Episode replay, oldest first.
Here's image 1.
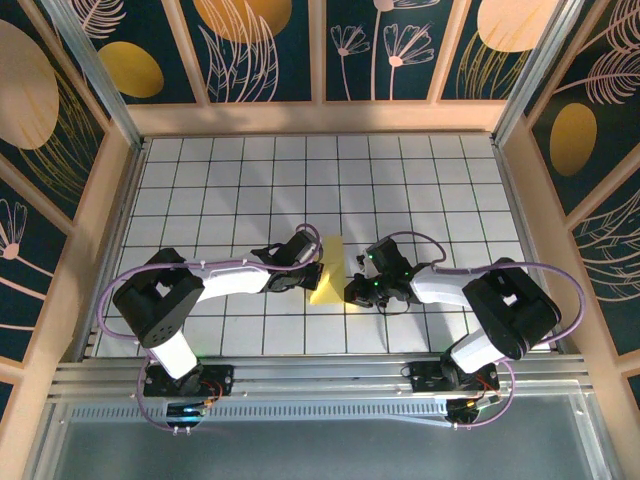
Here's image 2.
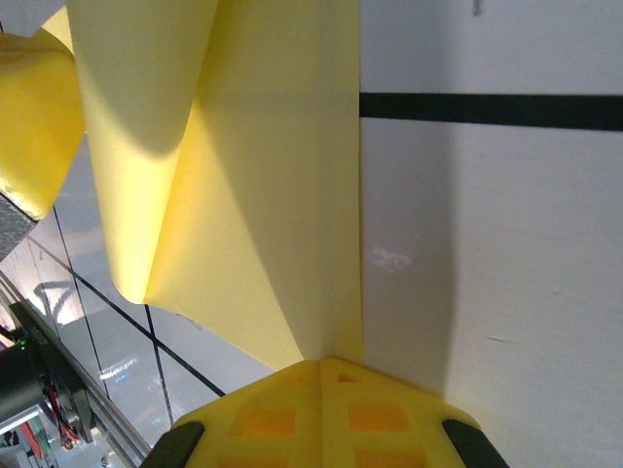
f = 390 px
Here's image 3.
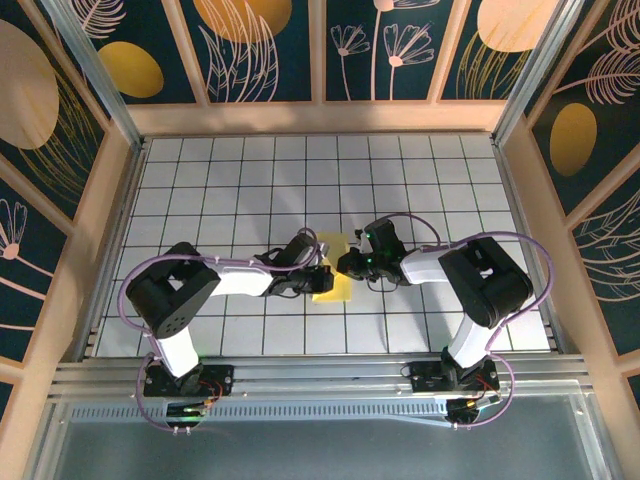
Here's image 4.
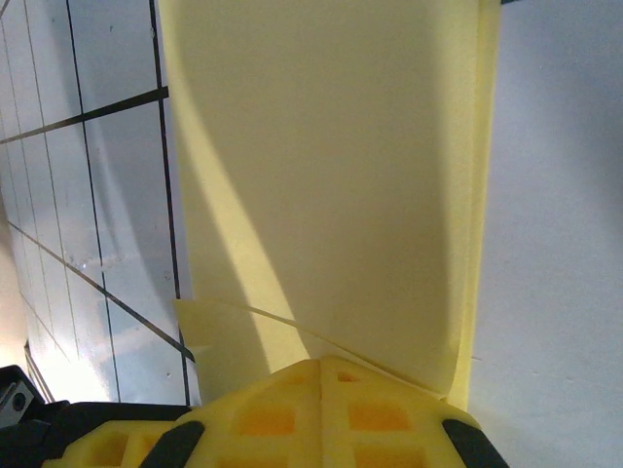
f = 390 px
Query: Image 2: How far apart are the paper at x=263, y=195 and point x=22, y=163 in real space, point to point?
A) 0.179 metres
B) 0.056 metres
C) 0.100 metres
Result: B) 0.056 metres
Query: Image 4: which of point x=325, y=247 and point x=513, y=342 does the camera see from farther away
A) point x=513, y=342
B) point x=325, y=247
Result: B) point x=325, y=247
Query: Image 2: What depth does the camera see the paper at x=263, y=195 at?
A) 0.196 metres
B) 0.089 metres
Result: B) 0.089 metres
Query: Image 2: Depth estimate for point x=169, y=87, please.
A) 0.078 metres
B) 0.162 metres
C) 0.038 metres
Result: A) 0.078 metres
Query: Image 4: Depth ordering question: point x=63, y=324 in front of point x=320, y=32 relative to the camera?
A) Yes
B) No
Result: B) No
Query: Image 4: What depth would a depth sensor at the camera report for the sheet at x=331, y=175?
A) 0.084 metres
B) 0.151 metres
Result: A) 0.084 metres
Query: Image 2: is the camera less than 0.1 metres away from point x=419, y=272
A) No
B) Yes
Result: B) Yes
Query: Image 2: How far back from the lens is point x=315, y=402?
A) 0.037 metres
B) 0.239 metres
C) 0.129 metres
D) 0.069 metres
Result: D) 0.069 metres
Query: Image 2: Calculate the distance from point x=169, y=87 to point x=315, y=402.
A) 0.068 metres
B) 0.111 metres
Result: A) 0.068 metres
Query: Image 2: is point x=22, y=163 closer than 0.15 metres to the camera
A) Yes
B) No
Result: A) Yes
